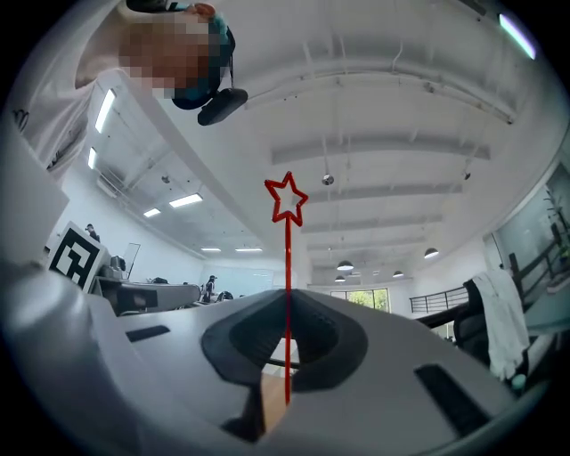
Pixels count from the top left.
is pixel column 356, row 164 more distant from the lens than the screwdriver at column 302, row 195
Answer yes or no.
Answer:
Not visible.
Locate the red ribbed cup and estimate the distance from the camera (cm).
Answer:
Not found.
